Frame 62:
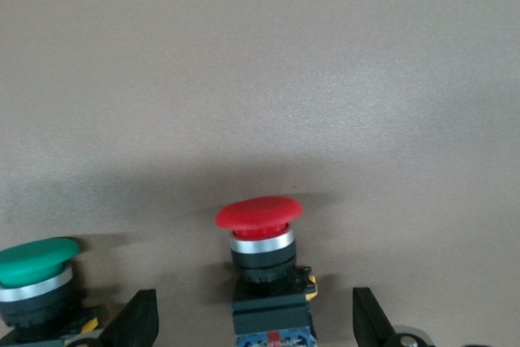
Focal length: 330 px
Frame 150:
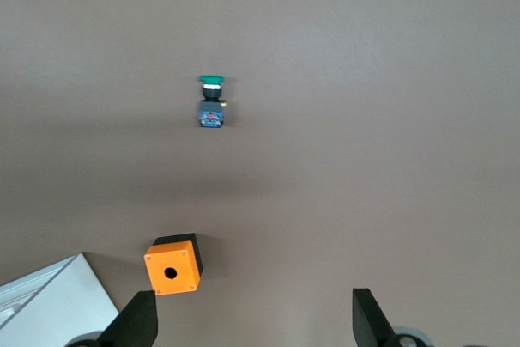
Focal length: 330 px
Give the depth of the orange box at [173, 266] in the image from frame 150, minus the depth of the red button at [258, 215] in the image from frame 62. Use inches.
15.6 inches

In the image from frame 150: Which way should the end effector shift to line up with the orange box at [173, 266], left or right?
left

